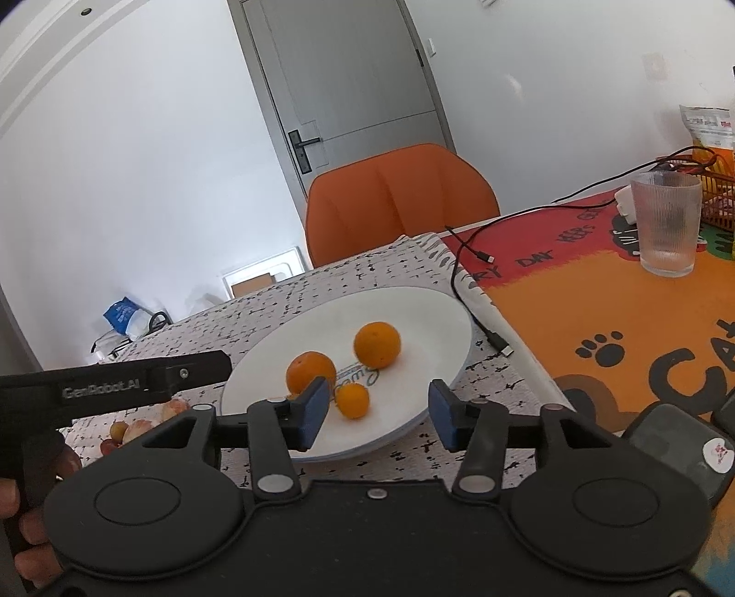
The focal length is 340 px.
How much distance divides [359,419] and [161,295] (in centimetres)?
203.8

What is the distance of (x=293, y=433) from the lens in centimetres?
8.8

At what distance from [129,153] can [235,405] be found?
1.999 metres

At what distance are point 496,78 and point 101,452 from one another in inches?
54.18

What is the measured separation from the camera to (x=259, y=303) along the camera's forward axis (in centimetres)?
52.8

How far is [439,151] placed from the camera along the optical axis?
826 millimetres

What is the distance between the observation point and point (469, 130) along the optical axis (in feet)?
4.518

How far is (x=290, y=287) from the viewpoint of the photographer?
0.552 meters

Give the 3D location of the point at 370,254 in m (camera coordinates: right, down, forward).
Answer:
(-0.011, -0.082, 0.573)

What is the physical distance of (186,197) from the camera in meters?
1.604

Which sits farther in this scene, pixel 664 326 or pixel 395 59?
pixel 395 59

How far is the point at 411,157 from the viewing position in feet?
2.763

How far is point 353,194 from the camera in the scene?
81.7 centimetres

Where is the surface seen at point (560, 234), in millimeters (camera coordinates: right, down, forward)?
(263, -98, 437)

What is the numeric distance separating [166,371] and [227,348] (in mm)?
304

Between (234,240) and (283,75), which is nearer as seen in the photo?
(283,75)

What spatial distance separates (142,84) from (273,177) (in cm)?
103.7

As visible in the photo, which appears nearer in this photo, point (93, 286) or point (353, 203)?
point (353, 203)

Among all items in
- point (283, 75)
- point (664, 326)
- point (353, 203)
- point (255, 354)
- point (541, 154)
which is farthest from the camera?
point (283, 75)

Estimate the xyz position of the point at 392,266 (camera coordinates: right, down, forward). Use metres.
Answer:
(0.022, -0.053, 0.491)

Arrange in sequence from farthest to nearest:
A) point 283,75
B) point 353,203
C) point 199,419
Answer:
point 283,75 > point 353,203 > point 199,419

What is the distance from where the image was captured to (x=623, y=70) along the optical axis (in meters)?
0.439

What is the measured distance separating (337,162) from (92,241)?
1629 millimetres
